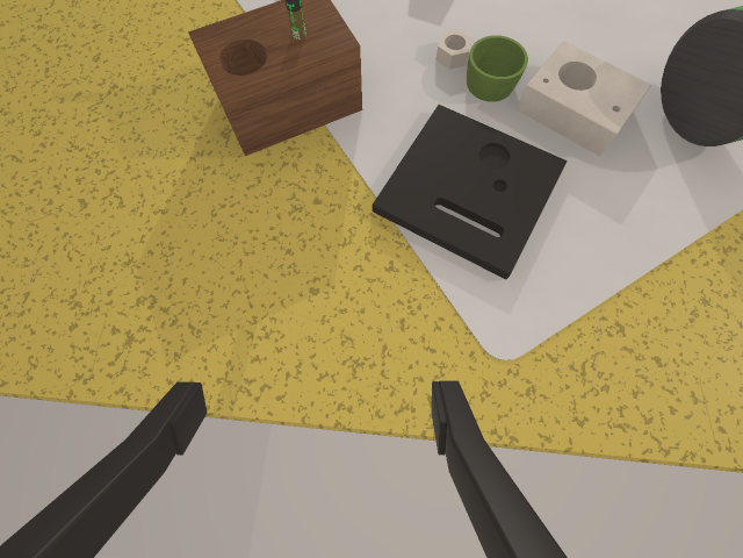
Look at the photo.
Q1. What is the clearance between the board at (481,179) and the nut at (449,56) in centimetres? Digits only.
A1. 4.6

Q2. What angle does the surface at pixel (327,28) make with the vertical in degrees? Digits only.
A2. 90

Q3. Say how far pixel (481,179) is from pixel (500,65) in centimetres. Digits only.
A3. 11.6

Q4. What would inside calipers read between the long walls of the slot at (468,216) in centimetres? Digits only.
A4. 0.9

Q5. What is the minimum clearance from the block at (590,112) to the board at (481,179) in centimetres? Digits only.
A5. 2.7

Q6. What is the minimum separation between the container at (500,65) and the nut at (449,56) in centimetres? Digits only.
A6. 0.5

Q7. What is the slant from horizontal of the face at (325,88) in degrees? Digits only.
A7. 90

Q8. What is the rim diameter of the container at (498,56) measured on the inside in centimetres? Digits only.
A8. 3.9

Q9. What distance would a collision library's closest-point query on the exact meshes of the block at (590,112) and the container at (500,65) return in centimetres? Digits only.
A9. 0.8

